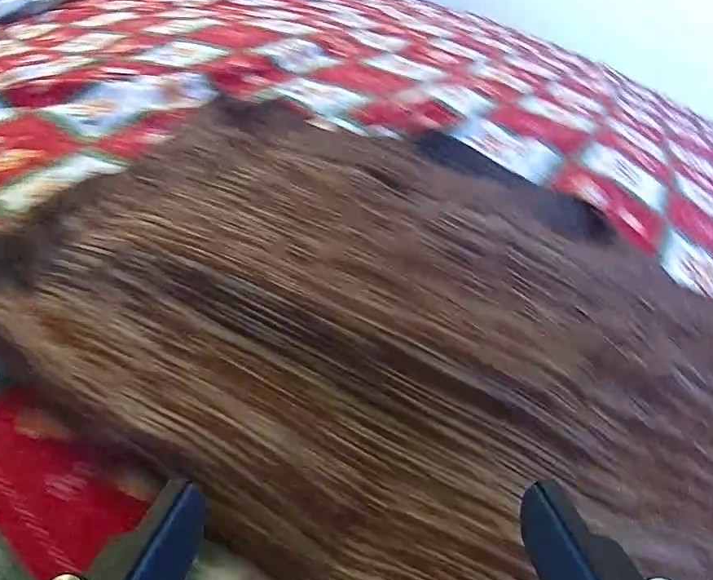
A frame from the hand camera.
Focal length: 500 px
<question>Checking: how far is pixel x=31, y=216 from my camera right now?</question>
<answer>211 mm.</answer>
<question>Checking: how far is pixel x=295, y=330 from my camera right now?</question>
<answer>180 mm.</answer>
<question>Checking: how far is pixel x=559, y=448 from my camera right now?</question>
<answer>162 mm.</answer>
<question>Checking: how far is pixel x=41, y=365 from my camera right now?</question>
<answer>156 mm.</answer>
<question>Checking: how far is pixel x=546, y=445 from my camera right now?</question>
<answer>162 mm.</answer>
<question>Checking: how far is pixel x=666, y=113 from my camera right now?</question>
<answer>794 mm.</answer>
